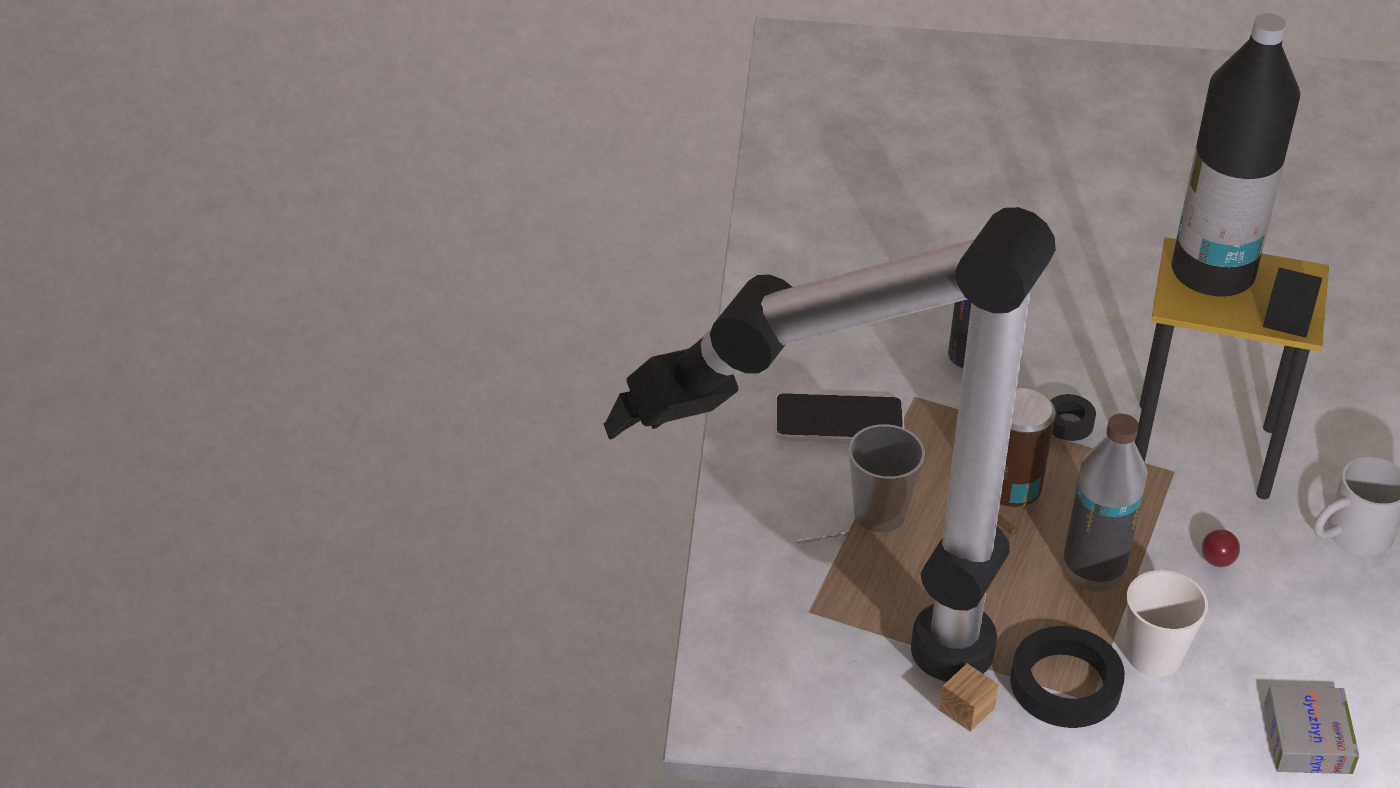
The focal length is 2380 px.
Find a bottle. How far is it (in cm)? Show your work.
Position in the image: (1106, 508)
Endpoints: (1075, 495), (1139, 508)
Apparent span = sqrt((1139 - 1075)**2 + (508 - 495)**2) = 65 px
True span ~ 6.5 cm
Depth = focal length * true span / apparent span = 2380 * 6.5 / 65 = 238.0 cm
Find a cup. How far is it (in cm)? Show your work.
Position in the image: (1162, 620)
Endpoints: (1167, 571), (1167, 675)
Apparent span = 675 - 571 = 104 px
True span ~ 10.4 cm
Depth = focal length * true span / apparent span = 2380 * 10.4 / 104 = 238.0 cm
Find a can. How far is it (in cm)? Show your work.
Position in the image: (1027, 448)
Endpoints: (1020, 506), (1037, 392)
Apparent span = sqrt((1037 - 1020)**2 + (506 - 392)**2) = 115 px
True span ~ 12.9 cm
Depth = focal length * true span / apparent span = 2380 * 12.9 / 115 = 267.0 cm
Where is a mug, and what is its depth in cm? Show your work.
Position in the image: (1364, 507)
Endpoints: (1346, 549), (1387, 460)
Apparent span = sqrt((1387 - 1346)**2 + (549 - 460)**2) = 98 px
True span ~ 10.5 cm
Depth = focal length * true span / apparent span = 2380 * 10.5 / 98 = 255.0 cm
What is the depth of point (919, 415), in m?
2.652
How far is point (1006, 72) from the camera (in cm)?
312.2
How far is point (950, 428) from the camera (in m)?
2.638
